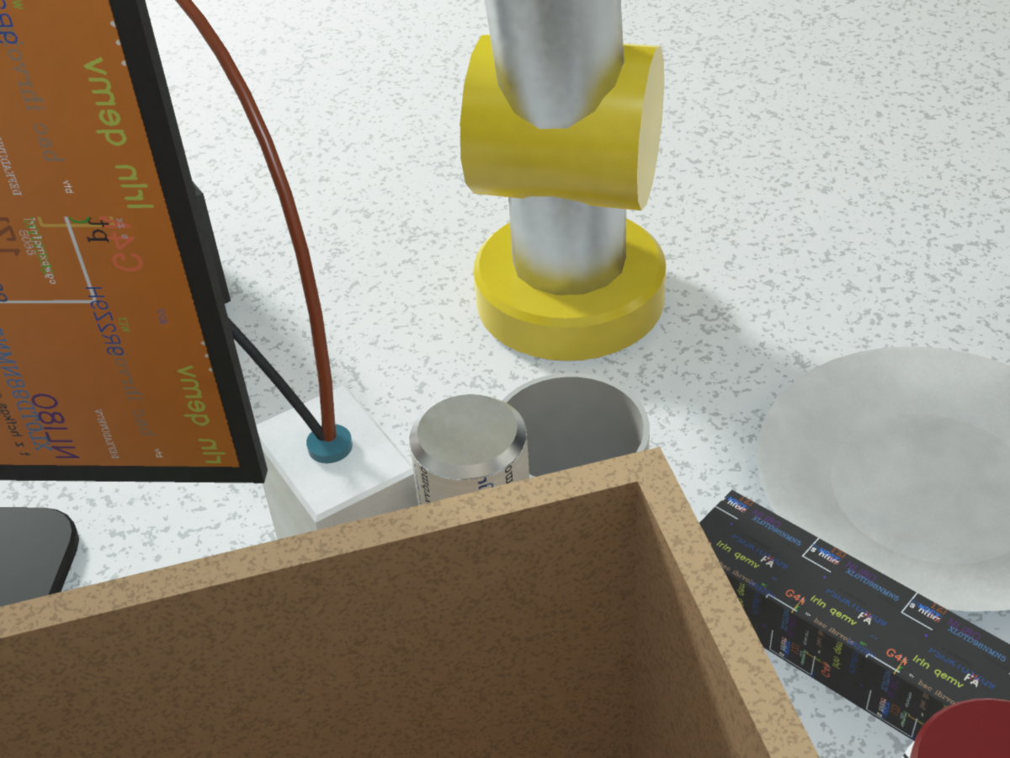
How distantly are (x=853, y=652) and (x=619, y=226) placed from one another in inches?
11.95

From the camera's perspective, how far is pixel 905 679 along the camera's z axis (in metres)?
0.588

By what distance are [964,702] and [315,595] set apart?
24.0cm

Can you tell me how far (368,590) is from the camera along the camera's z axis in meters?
0.441

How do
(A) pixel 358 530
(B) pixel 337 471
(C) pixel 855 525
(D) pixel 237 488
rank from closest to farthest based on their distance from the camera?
(A) pixel 358 530, (B) pixel 337 471, (C) pixel 855 525, (D) pixel 237 488

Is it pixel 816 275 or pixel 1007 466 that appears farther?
pixel 816 275

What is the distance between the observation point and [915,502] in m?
0.710

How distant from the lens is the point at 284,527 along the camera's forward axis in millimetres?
674

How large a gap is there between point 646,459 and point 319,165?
0.605 metres

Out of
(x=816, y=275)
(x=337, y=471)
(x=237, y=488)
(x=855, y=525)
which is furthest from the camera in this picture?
(x=816, y=275)

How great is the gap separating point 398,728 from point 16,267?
0.229 meters

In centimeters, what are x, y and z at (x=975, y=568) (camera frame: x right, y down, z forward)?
(24.2, 9.7, 67.3)

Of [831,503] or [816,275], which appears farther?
[816,275]

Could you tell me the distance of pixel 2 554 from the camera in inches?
28.00

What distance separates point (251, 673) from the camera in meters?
0.453

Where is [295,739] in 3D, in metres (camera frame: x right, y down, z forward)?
(-0.078, 0.134, 0.486)

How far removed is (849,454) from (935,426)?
56 millimetres

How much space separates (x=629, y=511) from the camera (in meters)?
0.452

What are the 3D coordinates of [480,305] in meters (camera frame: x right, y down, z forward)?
(-0.016, -0.047, 0.832)

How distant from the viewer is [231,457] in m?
0.567

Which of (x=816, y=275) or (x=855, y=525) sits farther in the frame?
(x=816, y=275)

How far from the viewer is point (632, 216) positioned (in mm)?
922

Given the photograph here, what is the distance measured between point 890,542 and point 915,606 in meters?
0.078
